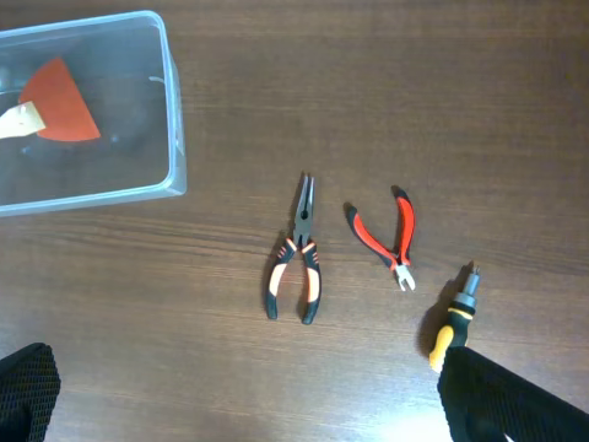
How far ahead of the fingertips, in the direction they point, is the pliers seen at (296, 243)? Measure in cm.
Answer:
32.9
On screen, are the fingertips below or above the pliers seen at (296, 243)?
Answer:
below
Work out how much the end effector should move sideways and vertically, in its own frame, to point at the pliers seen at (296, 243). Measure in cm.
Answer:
right 5.3, down 14.1
